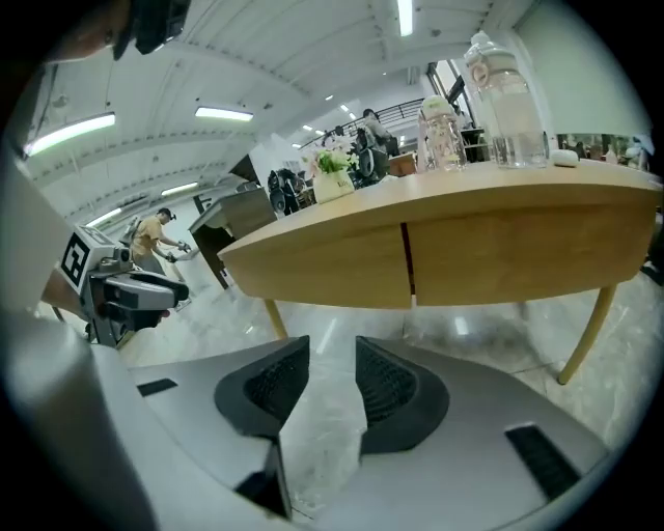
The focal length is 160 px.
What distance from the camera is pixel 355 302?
203 mm

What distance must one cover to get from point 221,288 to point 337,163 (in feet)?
6.270

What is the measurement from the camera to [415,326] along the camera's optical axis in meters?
0.466

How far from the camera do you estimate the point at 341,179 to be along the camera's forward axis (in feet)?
1.406

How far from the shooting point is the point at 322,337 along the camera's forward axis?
57.4cm

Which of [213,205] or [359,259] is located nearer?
[359,259]

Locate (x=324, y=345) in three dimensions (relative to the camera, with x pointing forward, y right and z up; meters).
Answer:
(0.535, -0.030, -0.310)

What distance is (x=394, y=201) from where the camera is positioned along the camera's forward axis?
10.9 cm

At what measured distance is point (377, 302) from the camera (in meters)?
0.186

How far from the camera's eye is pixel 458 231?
0.109m

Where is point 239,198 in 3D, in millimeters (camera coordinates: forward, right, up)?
(1017, -691, 469)

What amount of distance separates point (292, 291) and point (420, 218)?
219 mm

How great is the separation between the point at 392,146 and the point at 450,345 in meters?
3.888

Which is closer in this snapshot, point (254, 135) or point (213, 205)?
point (213, 205)

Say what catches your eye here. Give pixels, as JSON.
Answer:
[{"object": "pale wood coffee table", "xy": [519, 254]}]

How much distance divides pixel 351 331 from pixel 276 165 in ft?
15.728

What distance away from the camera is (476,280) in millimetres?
122

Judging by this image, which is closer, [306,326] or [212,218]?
[306,326]
